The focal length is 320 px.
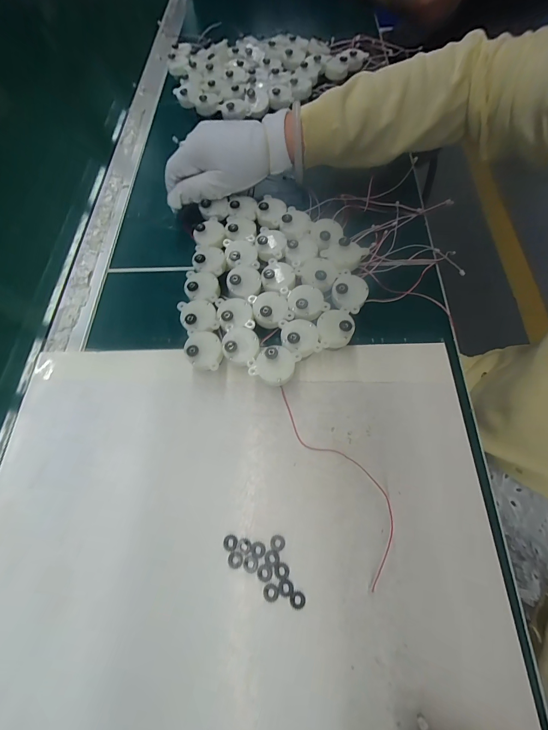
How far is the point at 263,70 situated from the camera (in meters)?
0.437

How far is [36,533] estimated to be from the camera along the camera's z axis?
24.1cm

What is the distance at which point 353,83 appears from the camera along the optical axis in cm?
28.9

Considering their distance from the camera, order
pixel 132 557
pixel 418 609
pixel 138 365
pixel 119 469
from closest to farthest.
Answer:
pixel 418 609 < pixel 132 557 < pixel 119 469 < pixel 138 365

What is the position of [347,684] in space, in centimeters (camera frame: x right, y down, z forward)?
(4.6, 20.0, 19.8)

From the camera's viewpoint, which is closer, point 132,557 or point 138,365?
point 132,557

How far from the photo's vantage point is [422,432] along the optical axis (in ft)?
0.837

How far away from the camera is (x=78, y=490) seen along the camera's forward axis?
0.255 m

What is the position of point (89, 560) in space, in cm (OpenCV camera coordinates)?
(-13.7, 14.5, 23.5)

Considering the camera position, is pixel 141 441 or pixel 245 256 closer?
pixel 141 441

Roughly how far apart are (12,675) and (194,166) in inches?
16.72

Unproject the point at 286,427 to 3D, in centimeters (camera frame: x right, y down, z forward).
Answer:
(1.0, 5.2, 26.5)

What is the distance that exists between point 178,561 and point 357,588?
5.00 inches

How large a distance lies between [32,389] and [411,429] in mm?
335

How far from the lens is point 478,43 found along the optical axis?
0.860ft

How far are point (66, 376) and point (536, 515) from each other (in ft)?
1.301

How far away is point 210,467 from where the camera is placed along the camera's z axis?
0.259 m

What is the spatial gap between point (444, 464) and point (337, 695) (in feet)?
0.543

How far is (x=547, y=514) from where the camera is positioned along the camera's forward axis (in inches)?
8.57

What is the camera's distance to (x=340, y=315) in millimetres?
279

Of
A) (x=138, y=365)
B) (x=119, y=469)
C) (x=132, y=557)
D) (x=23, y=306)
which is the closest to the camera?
(x=132, y=557)

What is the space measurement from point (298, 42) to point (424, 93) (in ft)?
0.993

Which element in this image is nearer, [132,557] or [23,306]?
[132,557]
